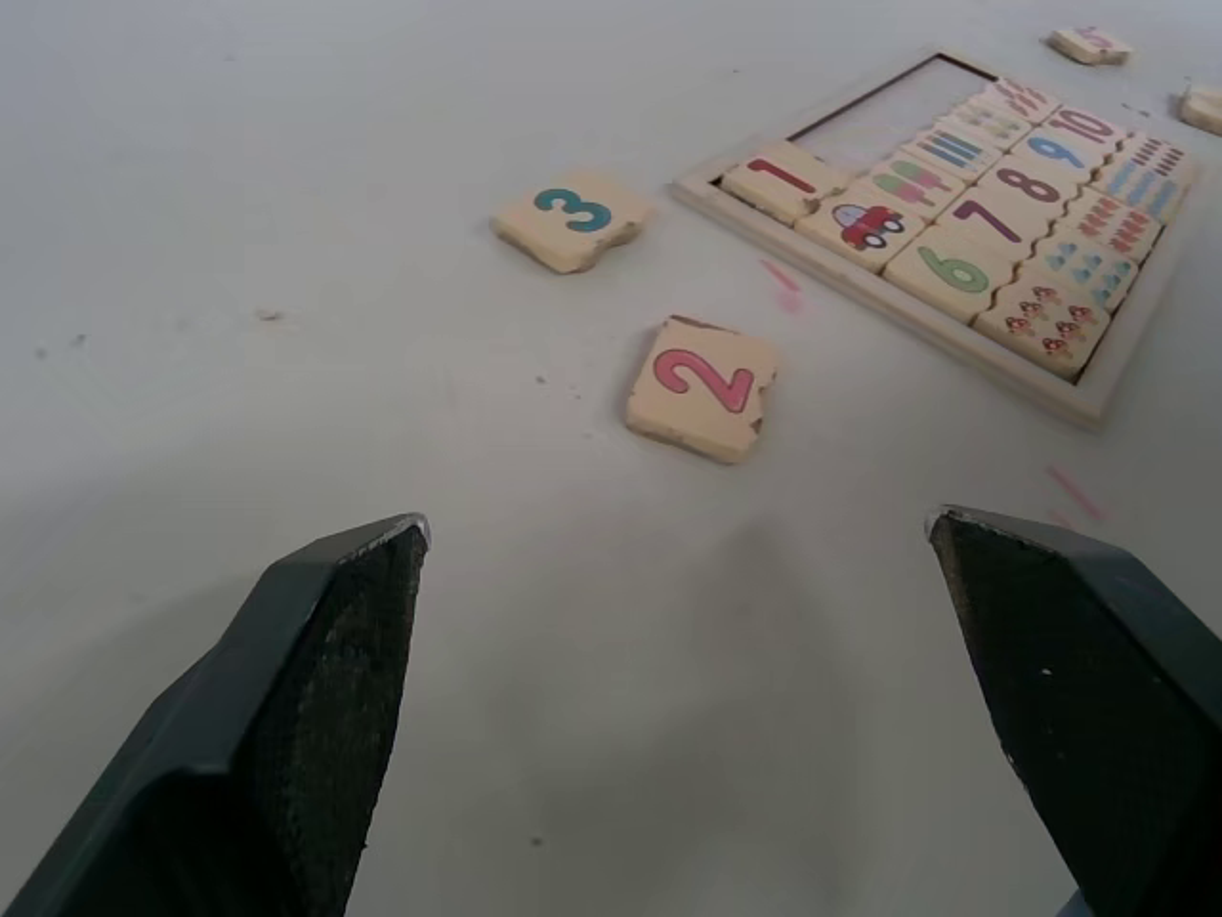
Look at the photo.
gripper opening for the wooden tile located at (x=707, y=373) = 2.6 cm
the wooden tile located at (x=707, y=373)–the rectangular light-wood puzzle board located at (x=1016, y=224) distance = 13.3 cm
the rectangular light-wood puzzle board located at (x=1016, y=224) range from camera = 22.7 cm
depth reading for the wooden tile located at (x=707, y=373) = 16.2 cm
